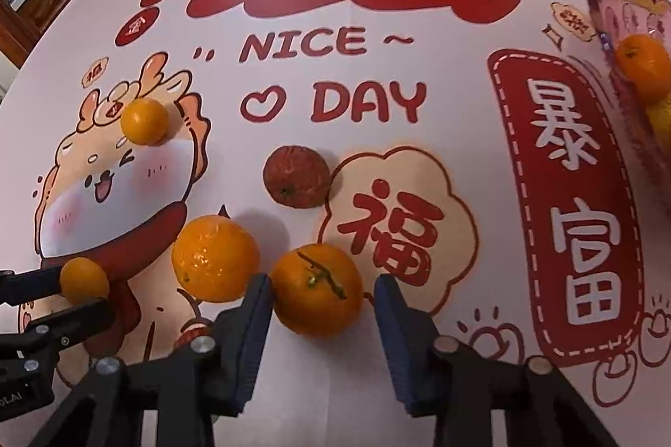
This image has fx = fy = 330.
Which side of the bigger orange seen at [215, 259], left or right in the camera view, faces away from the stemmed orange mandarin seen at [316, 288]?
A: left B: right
A
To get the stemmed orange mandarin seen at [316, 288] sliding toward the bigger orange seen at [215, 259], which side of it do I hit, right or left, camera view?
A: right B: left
A
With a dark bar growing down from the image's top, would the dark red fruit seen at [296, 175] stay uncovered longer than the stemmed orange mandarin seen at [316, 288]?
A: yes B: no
B
